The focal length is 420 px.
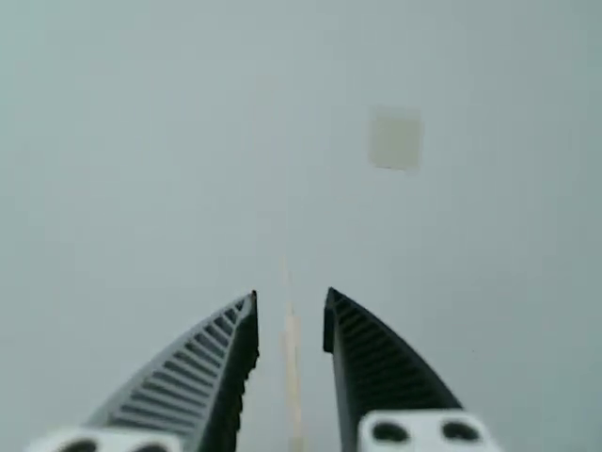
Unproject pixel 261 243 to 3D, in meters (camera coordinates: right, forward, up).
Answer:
(-0.036, 0.402, -0.015)

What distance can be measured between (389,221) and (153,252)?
227 millimetres

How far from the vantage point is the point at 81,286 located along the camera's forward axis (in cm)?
37.2

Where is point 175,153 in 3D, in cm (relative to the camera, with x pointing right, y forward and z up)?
(-11.1, 38.0, 6.6)

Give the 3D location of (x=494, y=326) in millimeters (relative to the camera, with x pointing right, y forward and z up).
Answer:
(209, 458, -105)

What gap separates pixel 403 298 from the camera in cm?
43.5

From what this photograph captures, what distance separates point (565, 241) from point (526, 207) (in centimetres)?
6.3

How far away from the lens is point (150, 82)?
37.0 cm

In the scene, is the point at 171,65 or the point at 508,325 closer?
the point at 171,65

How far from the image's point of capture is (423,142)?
0.423 metres

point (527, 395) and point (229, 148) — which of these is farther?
point (527, 395)

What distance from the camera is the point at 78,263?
1.214 feet

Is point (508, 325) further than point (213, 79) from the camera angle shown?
Yes

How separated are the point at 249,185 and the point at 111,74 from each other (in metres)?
0.149

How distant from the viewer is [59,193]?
362mm

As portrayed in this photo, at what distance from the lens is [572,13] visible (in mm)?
435

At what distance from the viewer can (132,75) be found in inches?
14.42

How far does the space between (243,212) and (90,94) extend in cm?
16.2

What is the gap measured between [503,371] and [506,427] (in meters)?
0.067

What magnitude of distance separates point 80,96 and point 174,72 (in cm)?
8.0

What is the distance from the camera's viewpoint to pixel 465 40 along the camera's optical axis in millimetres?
420
